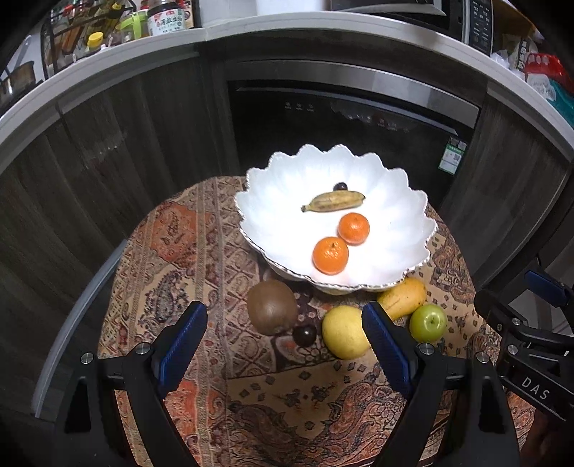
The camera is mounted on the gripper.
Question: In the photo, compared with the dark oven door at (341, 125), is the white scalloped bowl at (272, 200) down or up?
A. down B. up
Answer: A

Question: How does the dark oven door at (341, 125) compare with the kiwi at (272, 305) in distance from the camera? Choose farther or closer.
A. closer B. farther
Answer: B

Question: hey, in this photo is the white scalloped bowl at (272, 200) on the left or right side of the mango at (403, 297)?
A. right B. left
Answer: B

